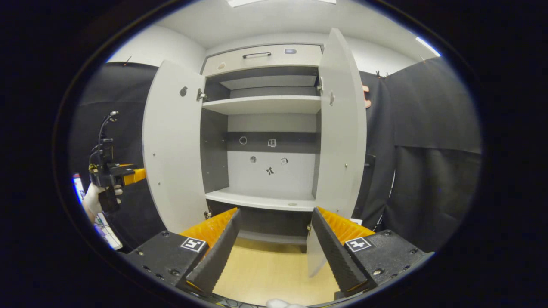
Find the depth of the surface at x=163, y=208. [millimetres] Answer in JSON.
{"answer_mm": 321}

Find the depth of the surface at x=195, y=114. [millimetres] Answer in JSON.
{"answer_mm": 486}

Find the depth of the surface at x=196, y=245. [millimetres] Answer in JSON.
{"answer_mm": 59}

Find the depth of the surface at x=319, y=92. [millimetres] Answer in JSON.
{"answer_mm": 469}

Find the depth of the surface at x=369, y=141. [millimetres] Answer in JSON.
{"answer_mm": 886}

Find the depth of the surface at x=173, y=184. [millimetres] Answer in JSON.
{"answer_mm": 389}

